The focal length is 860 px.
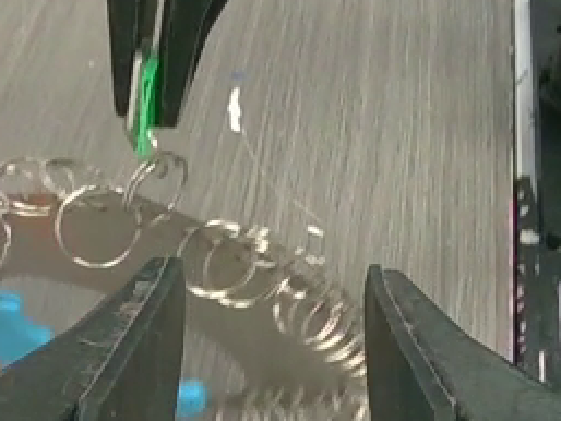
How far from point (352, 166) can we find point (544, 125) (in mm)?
104

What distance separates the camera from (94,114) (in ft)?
1.542

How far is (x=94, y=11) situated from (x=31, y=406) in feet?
1.530

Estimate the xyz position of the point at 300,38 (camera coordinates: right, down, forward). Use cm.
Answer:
(1.2, -10.3, 50.7)

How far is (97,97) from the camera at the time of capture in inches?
18.77

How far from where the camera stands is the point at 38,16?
0.517 m

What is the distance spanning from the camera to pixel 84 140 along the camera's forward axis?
0.458 m

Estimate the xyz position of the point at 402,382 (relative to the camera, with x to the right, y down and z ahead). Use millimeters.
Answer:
(14, 20, 101)

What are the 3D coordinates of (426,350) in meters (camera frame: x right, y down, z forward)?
(0.017, 0.017, 0.102)

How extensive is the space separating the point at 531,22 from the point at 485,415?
1.511 ft

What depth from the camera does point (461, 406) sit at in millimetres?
85

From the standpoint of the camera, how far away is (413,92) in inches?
18.88

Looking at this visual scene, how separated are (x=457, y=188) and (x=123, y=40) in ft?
0.865

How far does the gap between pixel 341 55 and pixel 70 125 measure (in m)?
0.159

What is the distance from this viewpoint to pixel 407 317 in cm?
11.4

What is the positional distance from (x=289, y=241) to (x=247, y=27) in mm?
157

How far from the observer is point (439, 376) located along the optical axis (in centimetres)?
9.4

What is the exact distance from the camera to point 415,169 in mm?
447
